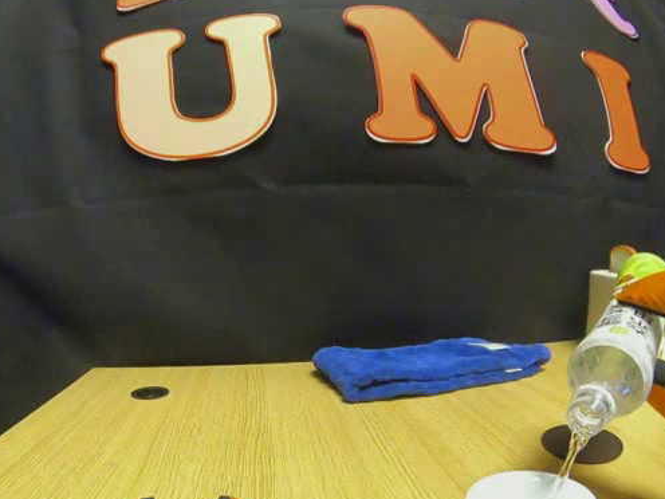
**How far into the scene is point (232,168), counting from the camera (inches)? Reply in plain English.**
The range from the camera to point (232,168) is 26.6 in.

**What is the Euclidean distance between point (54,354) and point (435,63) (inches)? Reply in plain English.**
Taking depth into account, point (54,354) and point (435,63) are 36.8 in apart.

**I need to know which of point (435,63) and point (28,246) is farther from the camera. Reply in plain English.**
Given point (435,63) and point (28,246), the farther one from the lens is point (435,63).

